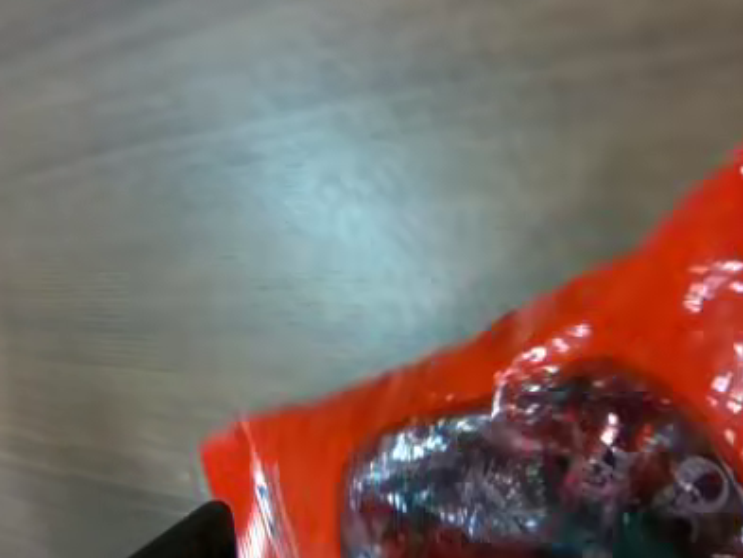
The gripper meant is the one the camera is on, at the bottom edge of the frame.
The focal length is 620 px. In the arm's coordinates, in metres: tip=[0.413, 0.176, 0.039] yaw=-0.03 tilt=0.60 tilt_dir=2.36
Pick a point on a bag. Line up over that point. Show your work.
Bag: at (583, 441)
Spot straight below the gripper: (489, 483)
Offset right in the picture ≈ 0.018 m
Offset up in the picture ≈ 0.010 m
Picture right, in the arm's axes = (cos(yaw), sin(yaw)) = (cos(-0.03), sin(-0.03)) = (1.000, -0.030)
Picture up, in the arm's axes = (-sin(yaw), cos(yaw)) = (0.030, 1.000)
Move = offset right × picture right + offset up × picture up = 0.018 × (1.000, -0.030) + 0.010 × (0.030, 1.000) = (0.018, 0.009) m
Target = tip + move = (0.413, 0.176) + (0.018, 0.009) = (0.431, 0.185) m
Length of the move = √(0.018² + 0.009²) = 0.02012 m
Lined up already (within 0.02 m)? 0.02012 ≥ 0.02, so no
